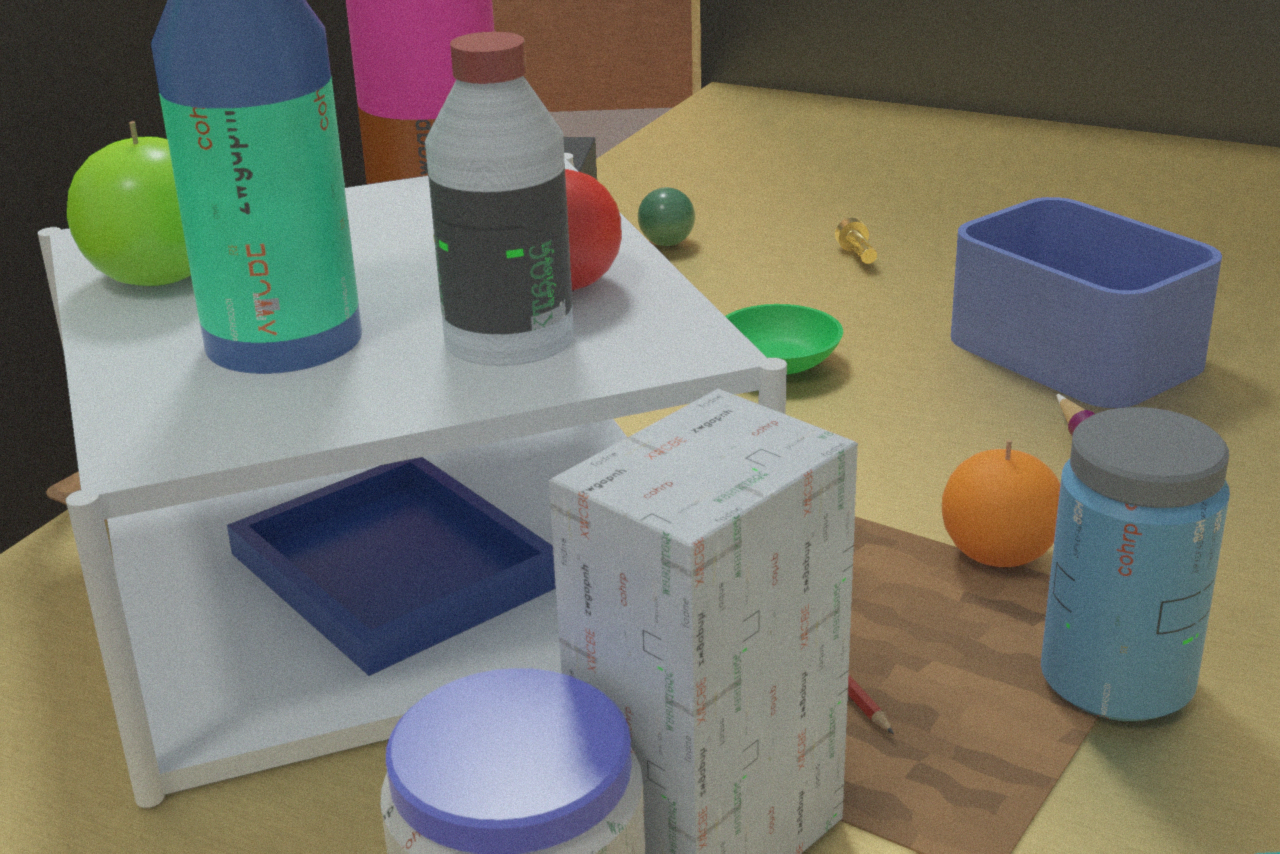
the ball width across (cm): 4
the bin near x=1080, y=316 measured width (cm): 16
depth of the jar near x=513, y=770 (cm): 53
